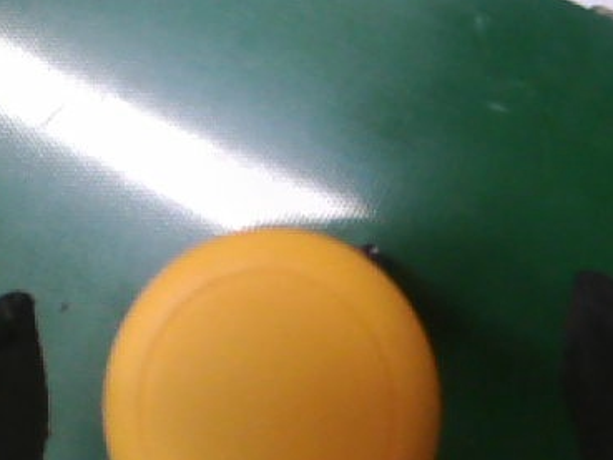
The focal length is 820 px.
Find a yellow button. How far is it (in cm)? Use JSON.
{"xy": [271, 384], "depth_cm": 11.2}
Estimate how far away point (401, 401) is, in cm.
11.2
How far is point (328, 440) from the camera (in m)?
0.11
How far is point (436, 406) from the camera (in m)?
0.12
